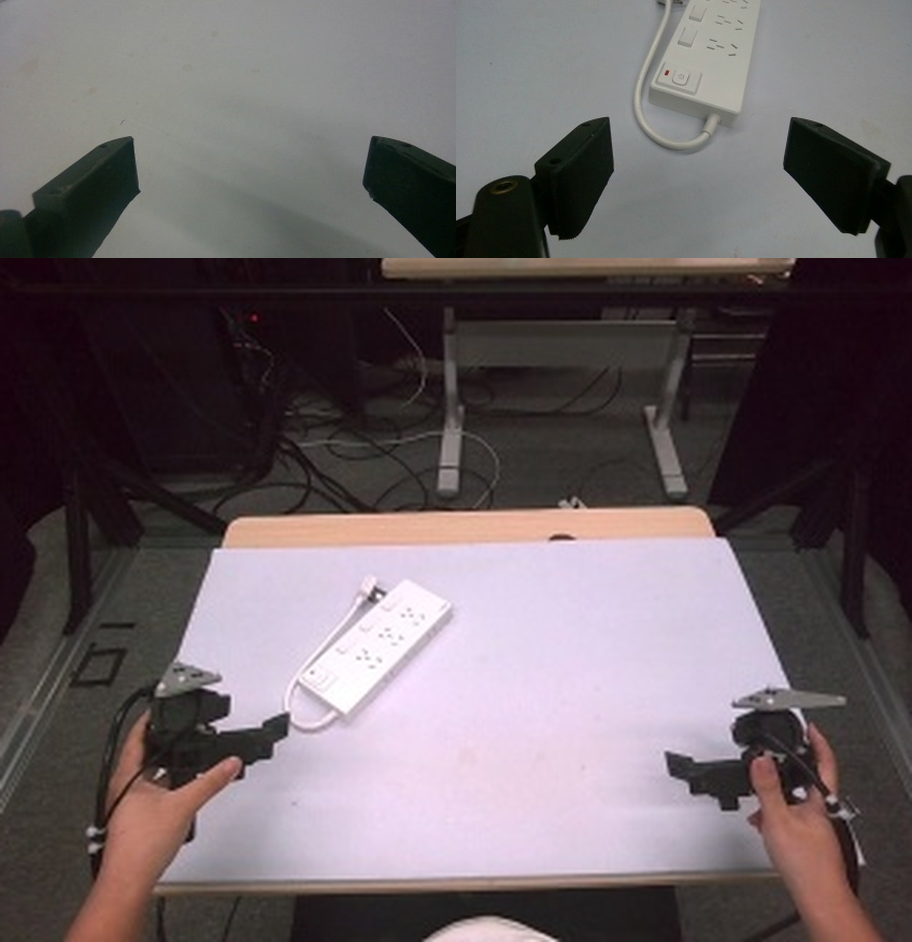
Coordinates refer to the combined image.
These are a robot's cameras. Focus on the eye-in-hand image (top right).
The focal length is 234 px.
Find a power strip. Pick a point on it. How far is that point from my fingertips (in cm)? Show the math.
Where the fingertips would meet: at (703, 144), depth ≈ 11.4 cm
Power strip: at (709, 60), depth ≈ 23.2 cm
Forward = object depth - fingertip depth = 23.2 - 11.4 = 11.8 cm
Right of the fingertips ≈ 1.5 cm
Down from the fingertips ≈ -7.7 cm
Distance = √(forward² + right² + down²) = √(11.8² + 1.5² + (-7.7)²) = 14.2 cm
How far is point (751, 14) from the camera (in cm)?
27.8
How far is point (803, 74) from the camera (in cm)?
27.1
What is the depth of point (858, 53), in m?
0.304
